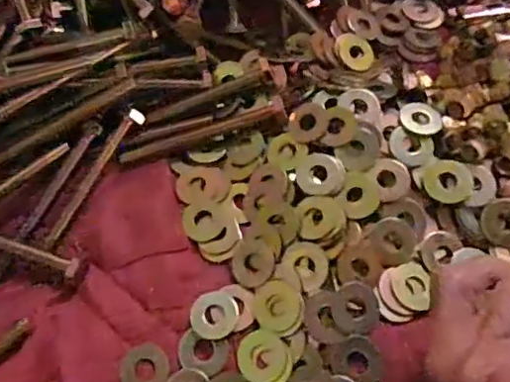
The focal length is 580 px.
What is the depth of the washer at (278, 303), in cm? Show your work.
Opposite edges: (279, 279), (279, 334)
Physical size ≈ 2.8 cm
Size in pixels = 334 − 279 = 55 px
Depth = focal length × physical size / size in pixels = 580 × 2.8 / 55 = 29.5 cm
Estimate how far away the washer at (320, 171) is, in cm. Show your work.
Opposite edges: (295, 174), (345, 174)
Physical size ≈ 2.8 cm
Size in pixels = 345 − 295 = 50 px
Depth = focal length × physical size / size in pixels = 580 × 2.8 / 50 = 32.5 cm
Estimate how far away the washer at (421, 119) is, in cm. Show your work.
Opposite edges: (399, 120), (442, 120)
Physical size ≈ 2.5 cm
Size in pixels = 442 − 399 = 43 px
Depth = focal length × physical size / size in pixels = 580 × 2.5 / 43 = 33.7 cm
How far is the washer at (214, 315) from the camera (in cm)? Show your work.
Opposite edges: (189, 315), (240, 315)
Physical size ≈ 2.6 cm
Size in pixels = 240 − 189 = 51 px
Depth = focal length × physical size / size in pixels = 580 × 2.6 / 51 = 29.6 cm
